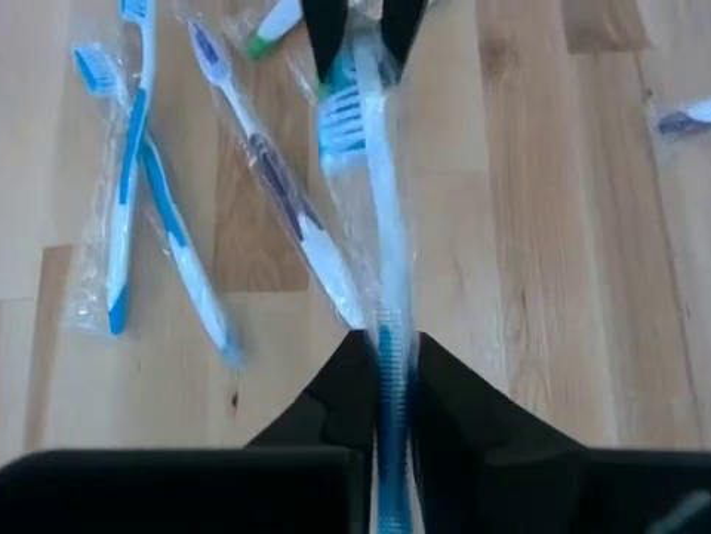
Q: Taking the blue-and-white handle at x=381, y=330 as the closer one, how much farther is the spot at x=517, y=241?
Options: 0.08 m | 0.13 m | 0.03 m | 0.05 m
A: 0.13 m
Q: Next, the distance between the blue-and-white handle at x=381, y=330 and the spot at x=134, y=267.
Options: 0.18 m | 0.36 m | 0.09 m
A: 0.18 m
Q: What's the range from the camera to the spot at x=449, y=328?
Options: 0.14 m | 0.22 m
A: 0.22 m
Q: Please tell me the depth of the spot at x=606, y=48 as seen from the camera.
Options: 0.24 m | 0.34 m
A: 0.24 m
Q: between the spot at x=391, y=370 and the spot at x=568, y=260 which is further from camera
Options: the spot at x=391, y=370 | the spot at x=568, y=260
A: the spot at x=568, y=260
Q: Estimate the distance between the camera and the spot at x=134, y=267.
Options: 0.84 m | 0.23 m | 0.12 m | 0.44 m
A: 0.23 m
Q: Find the distance between the spot at x=206, y=230 and the camera.
Options: 0.41 m | 0.23 m | 0.13 m
A: 0.23 m
Q: Estimate, in the real 3D scene, the distance from the spot at x=449, y=328 to the spot at x=206, y=230.
Options: 0.24 m | 0.92 m | 0.47 m | 0.12 m
A: 0.12 m
